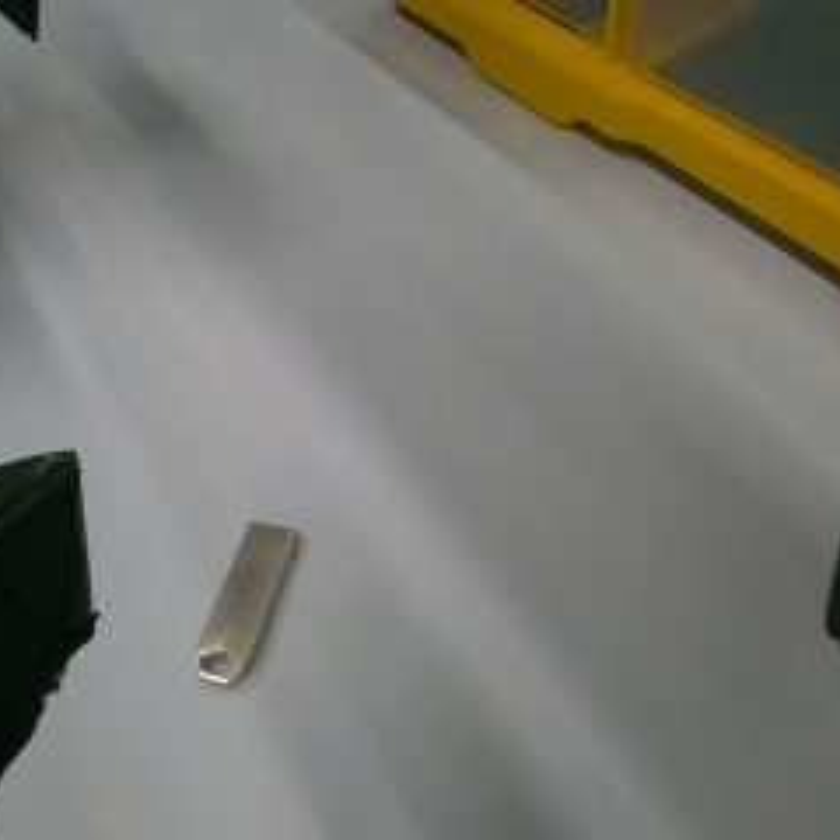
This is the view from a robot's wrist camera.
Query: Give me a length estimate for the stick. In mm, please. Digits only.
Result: 38
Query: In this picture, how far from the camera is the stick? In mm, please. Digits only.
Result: 173
